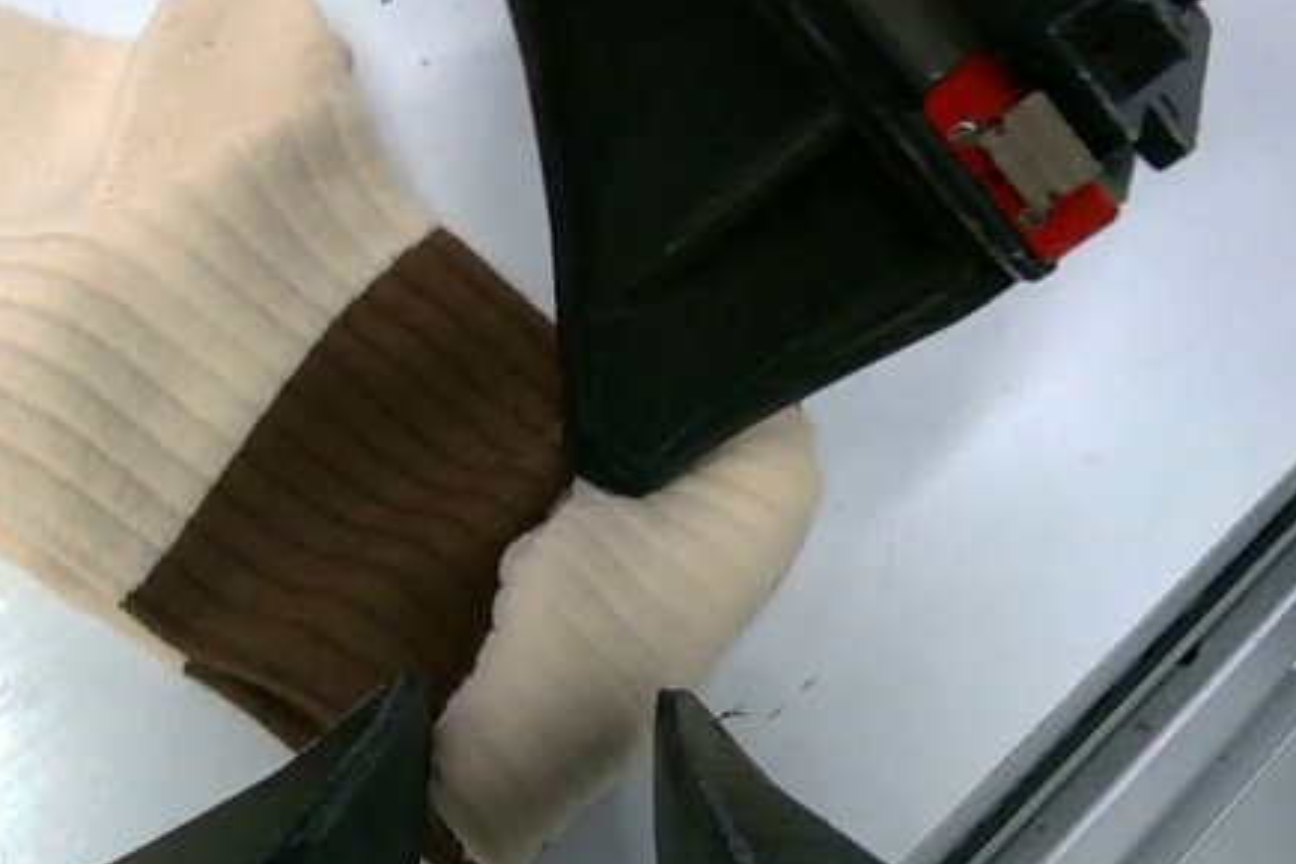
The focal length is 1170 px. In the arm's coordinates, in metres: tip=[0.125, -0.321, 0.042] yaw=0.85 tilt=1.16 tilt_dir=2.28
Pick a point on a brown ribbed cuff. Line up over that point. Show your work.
Brown ribbed cuff: at (335, 564)
Spot straight below the gripper: (516, 723)
Gap right in the picture ≈ -0.025 m
Gap up in the picture ≈ 0.024 m
Picture right, in the arm's axes = (cos(yaw), sin(yaw)) = (cos(0.85), sin(0.85)) = (0.660, 0.751)
Picture up, in the arm's axes = (-sin(yaw), cos(yaw)) = (-0.751, 0.660)
Move = gap right · picture right + gap up · picture up = -0.025 · (0.660, 0.751) + 0.024 · (-0.751, 0.660) = (-0.035, -0.003) m
Target = tip + move = (0.125, -0.321) + (-0.035, -0.003) = (0.090, -0.324) m
Length of the move = √((-0.035)² + (-0.003)²) = 0.035 m
Lined up to begin with (within 0.02 m)? 0.035 ≥ 0.02, so no
